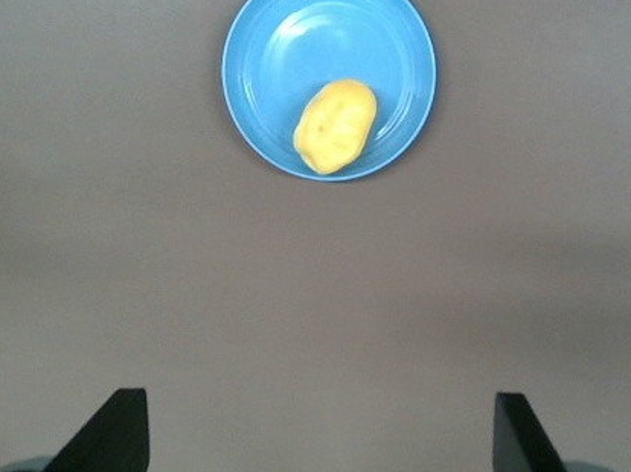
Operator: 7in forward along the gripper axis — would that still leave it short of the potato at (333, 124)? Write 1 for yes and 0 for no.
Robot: 1
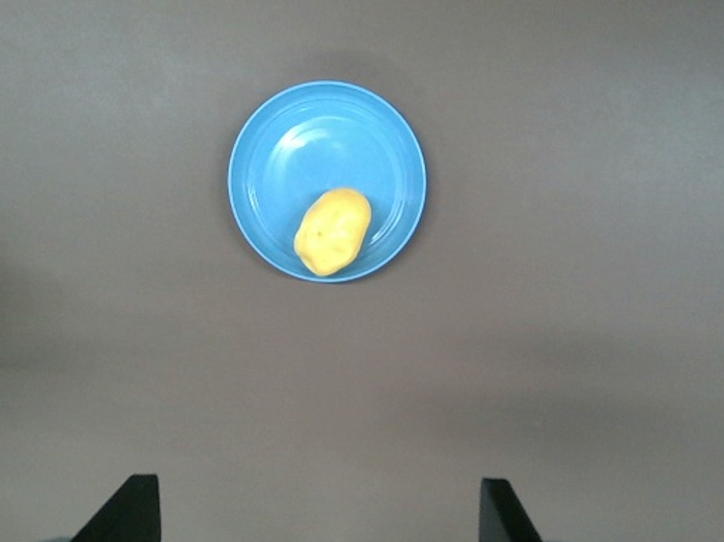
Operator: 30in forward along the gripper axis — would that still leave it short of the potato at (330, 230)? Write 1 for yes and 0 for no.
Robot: 0
